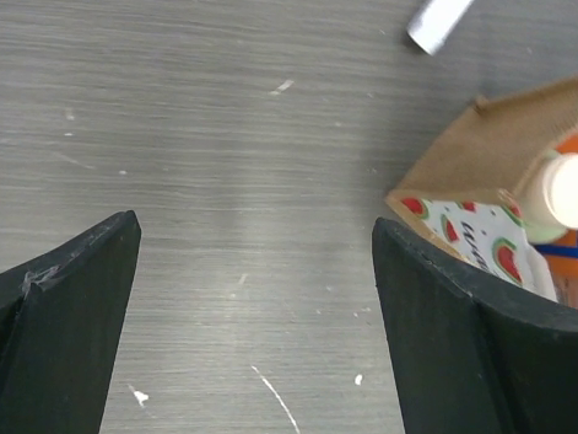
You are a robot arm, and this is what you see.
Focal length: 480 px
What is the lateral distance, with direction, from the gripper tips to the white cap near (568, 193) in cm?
right by 19.3 centimeters

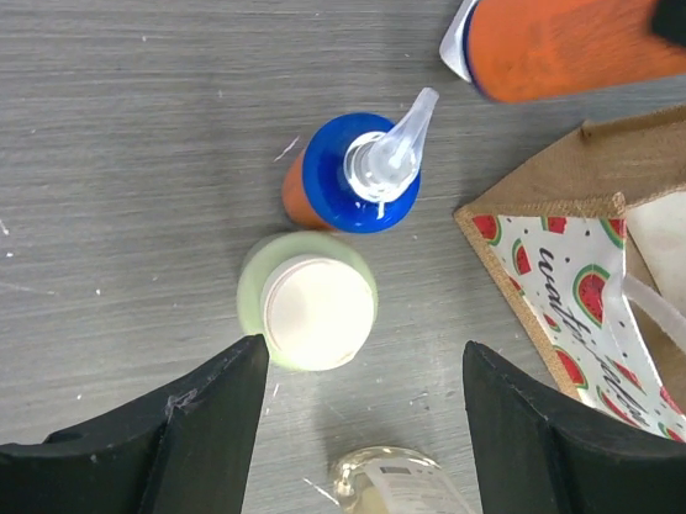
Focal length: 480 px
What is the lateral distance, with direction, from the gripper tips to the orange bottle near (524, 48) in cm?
right by 7.1 centimeters

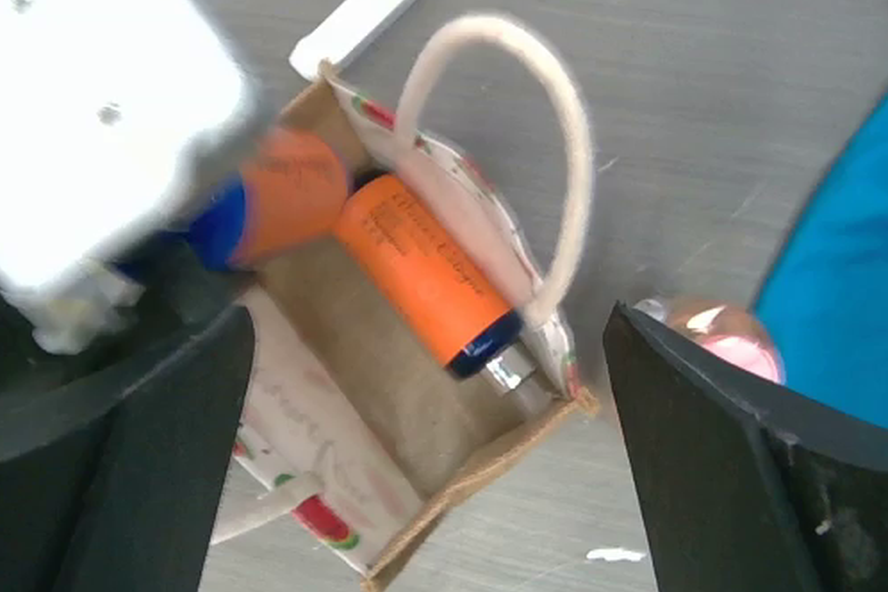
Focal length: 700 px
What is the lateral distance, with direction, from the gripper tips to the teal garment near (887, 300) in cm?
right by 27.5 centimeters

